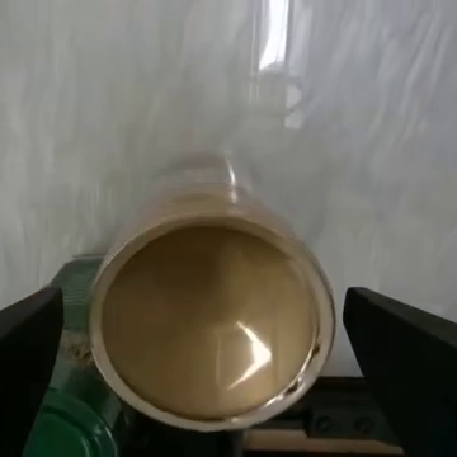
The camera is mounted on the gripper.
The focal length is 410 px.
Input: Which side of the photo, bottom or top, should a crop start from so that the green-lidded jar at (67, 406) disappears before the tan-lidded jar at (206, 316)?
Output: Bottom
Input: Does nudging the tan-lidded jar at (206, 316) toward the right edge of the picture mean closing in on the green-lidded jar at (67, 406) sideways?
Output: No
Input: Which way, left or right in the camera's view, would the green-lidded jar at (67, 406) move if kicked on the side turned away from the tan-lidded jar at (206, 316)?
Output: Right
Input: Scanning the photo from top to bottom, do you reach the green-lidded jar at (67, 406) after the tan-lidded jar at (206, 316)?
Output: Yes
